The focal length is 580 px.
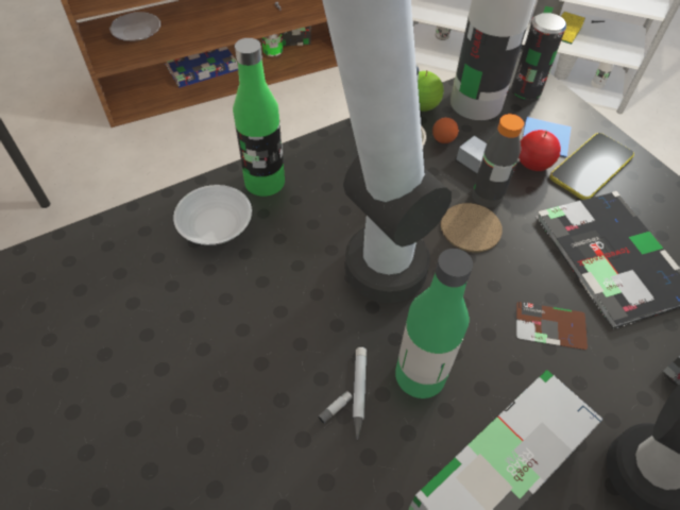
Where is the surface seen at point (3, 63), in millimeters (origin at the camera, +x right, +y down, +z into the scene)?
(-1159, -661, 1990)

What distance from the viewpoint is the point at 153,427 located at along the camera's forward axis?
2.115 ft

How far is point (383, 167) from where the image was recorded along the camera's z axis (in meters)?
0.559

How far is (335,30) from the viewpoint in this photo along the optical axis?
0.428 meters

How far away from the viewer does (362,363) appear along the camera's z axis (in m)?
0.682

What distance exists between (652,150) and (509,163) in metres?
1.281

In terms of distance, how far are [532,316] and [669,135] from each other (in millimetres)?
1435

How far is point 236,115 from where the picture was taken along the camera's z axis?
0.742m

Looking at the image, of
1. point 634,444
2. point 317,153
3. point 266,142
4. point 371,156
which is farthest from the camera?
point 317,153

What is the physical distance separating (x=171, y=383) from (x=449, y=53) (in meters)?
1.729

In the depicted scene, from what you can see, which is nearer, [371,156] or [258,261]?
[371,156]

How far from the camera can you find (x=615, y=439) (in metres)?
0.633

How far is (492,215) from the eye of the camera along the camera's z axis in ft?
2.726

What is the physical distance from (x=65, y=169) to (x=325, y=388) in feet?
4.456

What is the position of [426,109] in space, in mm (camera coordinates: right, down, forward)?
(142, -238, 947)

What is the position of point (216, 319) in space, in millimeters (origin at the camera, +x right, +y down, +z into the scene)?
(-156, 81, 727)

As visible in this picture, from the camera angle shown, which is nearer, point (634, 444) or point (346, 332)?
point (634, 444)

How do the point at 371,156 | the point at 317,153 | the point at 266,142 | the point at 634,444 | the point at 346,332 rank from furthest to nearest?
the point at 317,153
the point at 266,142
the point at 346,332
the point at 634,444
the point at 371,156

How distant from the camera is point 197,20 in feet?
5.969

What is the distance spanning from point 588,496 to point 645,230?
39.0 centimetres

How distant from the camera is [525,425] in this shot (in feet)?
1.920

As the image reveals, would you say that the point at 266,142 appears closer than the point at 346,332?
No

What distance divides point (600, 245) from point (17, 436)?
0.760m
